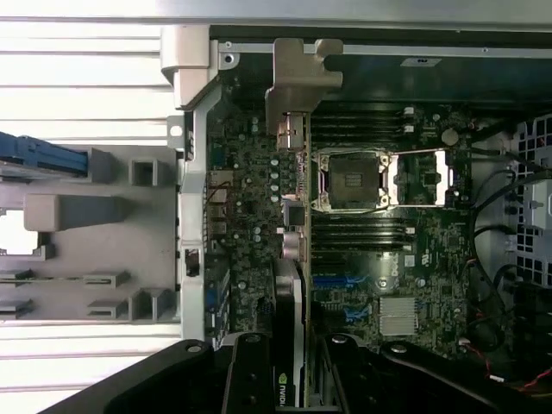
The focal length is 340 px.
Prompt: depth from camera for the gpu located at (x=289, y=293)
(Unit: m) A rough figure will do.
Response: The camera is 0.14 m from the gpu located at (x=289, y=293).

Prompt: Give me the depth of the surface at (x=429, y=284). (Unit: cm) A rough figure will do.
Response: Estimated at 40 cm.

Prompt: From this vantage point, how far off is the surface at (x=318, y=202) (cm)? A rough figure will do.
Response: Depth: 39 cm.

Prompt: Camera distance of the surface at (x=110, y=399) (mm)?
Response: Its depth is about 74 mm.

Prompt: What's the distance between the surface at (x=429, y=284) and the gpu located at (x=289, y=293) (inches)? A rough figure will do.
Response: Somewhere around 13 in.

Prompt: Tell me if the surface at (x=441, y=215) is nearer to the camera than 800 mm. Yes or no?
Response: Yes

